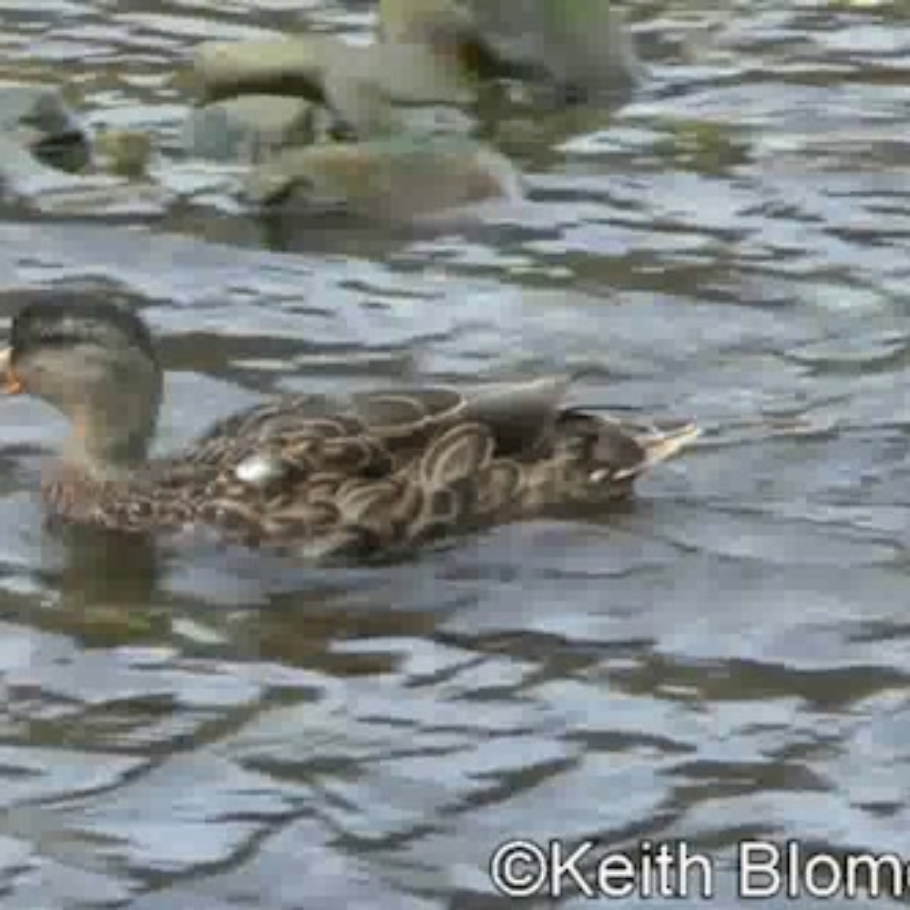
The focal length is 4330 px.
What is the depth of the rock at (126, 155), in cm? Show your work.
Edge pixels: (94, 152), (152, 152)
Actual size ≈ 22.8 cm
Size in pixels = 152 − 94 = 58 px
Distance = focal length × actual size ÷ size in pixels = 4330 × 22.8 ÷ 58 = 1702.1 cm
